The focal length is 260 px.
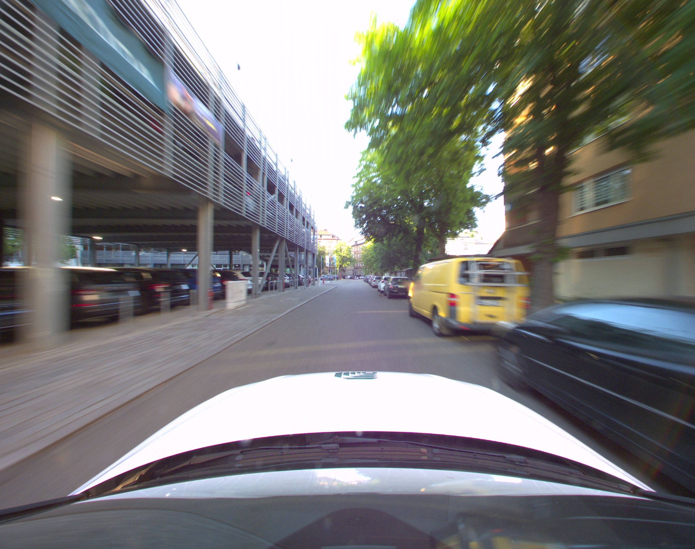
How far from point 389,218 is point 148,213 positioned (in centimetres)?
1802

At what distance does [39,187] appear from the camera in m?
5.05

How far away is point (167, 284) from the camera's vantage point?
9.49 m

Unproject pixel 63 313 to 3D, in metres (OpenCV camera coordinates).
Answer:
(-5.76, 0.80, 5.19)

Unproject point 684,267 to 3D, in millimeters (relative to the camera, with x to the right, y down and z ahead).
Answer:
(9633, -168, 7553)

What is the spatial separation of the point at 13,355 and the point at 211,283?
19.0 feet

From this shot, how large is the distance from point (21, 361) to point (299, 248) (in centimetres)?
2697

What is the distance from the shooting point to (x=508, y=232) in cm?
1548

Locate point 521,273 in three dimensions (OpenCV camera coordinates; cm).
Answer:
(367, 0, 562)

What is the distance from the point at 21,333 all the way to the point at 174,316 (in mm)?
3256

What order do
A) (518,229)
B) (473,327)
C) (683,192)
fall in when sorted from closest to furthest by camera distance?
(473,327), (683,192), (518,229)

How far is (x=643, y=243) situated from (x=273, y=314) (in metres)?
13.0

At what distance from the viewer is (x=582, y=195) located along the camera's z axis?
11.4 meters

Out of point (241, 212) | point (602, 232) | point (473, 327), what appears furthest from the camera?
point (241, 212)

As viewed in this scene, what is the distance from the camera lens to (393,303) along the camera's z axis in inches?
545

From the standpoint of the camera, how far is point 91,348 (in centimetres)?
510

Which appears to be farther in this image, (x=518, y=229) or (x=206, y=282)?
(x=518, y=229)

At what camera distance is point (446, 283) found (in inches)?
240

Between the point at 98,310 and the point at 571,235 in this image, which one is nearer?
the point at 98,310

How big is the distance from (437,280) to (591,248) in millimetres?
8571

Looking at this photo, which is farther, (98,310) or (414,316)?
(414,316)

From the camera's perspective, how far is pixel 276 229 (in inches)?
711

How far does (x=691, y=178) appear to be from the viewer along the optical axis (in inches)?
286
